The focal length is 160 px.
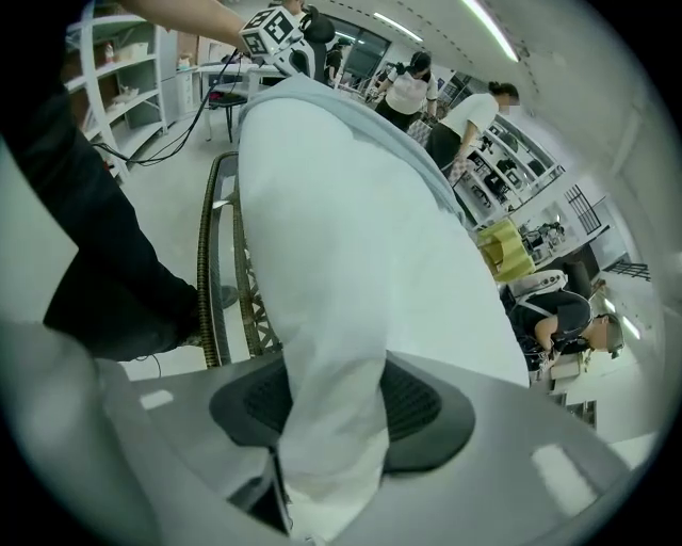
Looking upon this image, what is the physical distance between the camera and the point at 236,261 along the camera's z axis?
0.703 ft

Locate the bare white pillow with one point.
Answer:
[351, 246]

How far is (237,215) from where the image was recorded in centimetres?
23.9

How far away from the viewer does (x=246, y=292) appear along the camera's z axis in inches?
8.05

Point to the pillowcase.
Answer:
(319,92)

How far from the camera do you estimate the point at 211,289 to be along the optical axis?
184 mm

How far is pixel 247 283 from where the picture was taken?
209 mm

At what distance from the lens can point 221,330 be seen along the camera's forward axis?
0.178m
